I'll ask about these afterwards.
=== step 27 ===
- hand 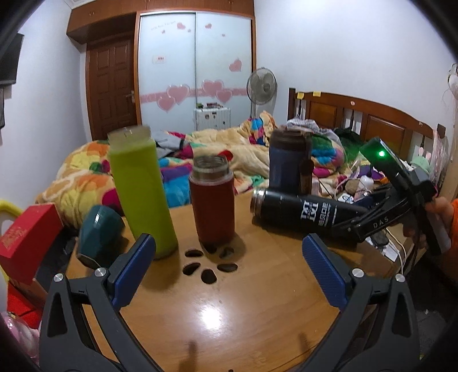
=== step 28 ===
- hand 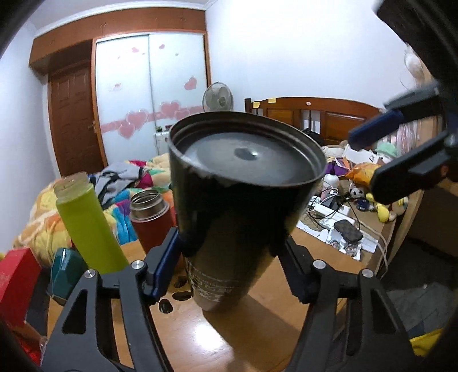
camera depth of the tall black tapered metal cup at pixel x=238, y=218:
2.4 inches
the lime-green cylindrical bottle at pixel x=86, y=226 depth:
6.1 inches
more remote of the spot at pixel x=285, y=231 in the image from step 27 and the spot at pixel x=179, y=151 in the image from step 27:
The spot at pixel x=179, y=151 in the image from step 27
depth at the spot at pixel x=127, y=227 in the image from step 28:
18.1 inches
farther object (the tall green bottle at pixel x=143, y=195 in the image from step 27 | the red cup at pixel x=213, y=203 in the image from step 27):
The red cup
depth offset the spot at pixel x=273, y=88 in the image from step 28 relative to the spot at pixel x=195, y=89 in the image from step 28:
-27.7 inches
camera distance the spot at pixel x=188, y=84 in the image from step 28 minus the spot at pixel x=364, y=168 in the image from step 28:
54.5 inches
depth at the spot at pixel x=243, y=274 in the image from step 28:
3.5 inches
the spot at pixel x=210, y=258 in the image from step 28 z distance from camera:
3.2 inches
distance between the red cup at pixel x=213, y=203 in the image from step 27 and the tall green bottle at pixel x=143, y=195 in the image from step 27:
3.4 inches
